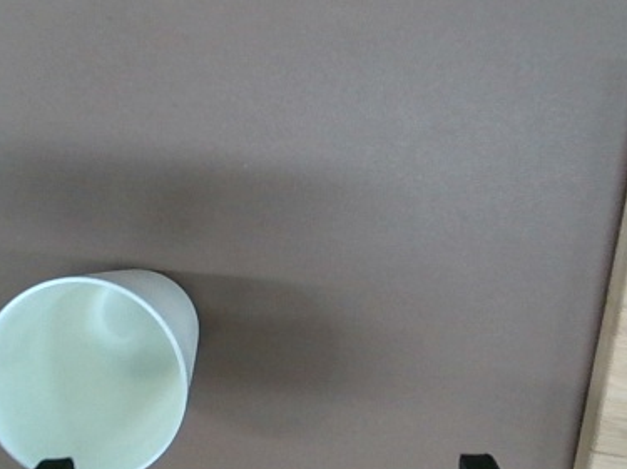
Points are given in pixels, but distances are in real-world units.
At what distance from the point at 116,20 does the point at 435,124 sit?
15.1cm

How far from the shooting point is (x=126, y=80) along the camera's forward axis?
0.292 meters

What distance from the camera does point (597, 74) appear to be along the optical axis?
0.291m

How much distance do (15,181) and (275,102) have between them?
12.5 centimetres

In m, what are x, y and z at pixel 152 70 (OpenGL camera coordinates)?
(-0.073, 0.074, -0.291)

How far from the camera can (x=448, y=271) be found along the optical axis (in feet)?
0.985

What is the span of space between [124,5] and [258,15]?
6.0 centimetres

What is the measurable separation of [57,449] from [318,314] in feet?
0.406

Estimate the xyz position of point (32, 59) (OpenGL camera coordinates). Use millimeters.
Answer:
(-128, 80, -291)

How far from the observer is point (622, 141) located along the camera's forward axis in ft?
0.963

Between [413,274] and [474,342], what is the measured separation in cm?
4.3

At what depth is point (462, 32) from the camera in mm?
289

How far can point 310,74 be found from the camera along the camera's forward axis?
29.1 centimetres

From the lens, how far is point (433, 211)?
297 mm

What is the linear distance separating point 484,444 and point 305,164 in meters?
0.158

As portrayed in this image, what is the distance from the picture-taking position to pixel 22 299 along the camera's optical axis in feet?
0.739

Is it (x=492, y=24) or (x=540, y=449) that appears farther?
(x=540, y=449)

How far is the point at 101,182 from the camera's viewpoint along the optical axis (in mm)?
297

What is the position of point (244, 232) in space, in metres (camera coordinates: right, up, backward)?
(-0.032, 0.001, -0.299)
